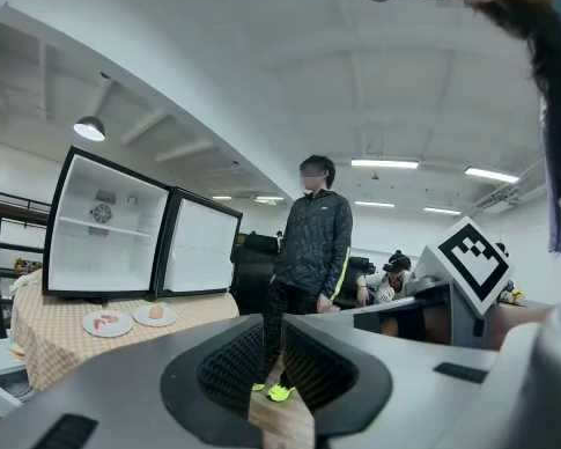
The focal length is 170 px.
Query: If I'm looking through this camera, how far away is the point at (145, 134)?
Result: 137 inches.
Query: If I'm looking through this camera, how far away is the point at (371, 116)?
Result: 111 inches.
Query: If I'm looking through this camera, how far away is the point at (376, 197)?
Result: 231 inches.
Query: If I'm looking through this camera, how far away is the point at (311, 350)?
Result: 3 inches.
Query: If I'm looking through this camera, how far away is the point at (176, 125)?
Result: 131 inches.
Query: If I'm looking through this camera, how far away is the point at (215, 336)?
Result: 3 inches.
